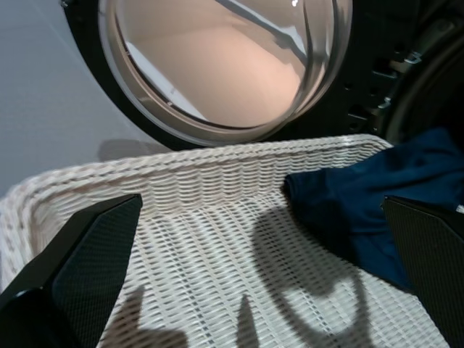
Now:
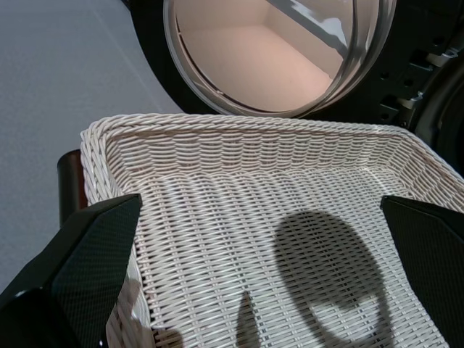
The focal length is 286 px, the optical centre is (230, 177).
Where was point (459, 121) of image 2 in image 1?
[428, 125]
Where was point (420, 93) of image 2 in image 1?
[387, 99]
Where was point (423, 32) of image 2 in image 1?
[383, 39]
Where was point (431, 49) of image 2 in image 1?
[392, 56]
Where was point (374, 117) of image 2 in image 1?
[343, 126]
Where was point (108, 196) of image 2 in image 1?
hidden
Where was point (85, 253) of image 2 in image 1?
on the gripper
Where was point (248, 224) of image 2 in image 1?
[214, 269]
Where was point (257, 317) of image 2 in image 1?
out of view
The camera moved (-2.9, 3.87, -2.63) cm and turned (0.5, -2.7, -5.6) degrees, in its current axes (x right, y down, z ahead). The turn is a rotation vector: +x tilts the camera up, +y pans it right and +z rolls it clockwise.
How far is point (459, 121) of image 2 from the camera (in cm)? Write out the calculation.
Match in image 1: (428, 125)
Lens distortion: small
Corrected for the turn = (428, 125) rotated by (-0.5, 2.7, 5.6) degrees = (453, 147)
Shift in y = 147 - 121 = 26 px
Pixels from centre = 147 - 177 = -30 px
Depth = (focal length * move down - pixels from centre * move ahead) / shift = (286 * 3.87 - (-30) * (-2.63)) / 26 = (1106.82 - 78.9) / 26 = 1027.92 / 26 = 39.5 cm
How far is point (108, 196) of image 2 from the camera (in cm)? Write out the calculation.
Match in image 1: hidden, so can't triangulate
Depth ~ 18.7 cm
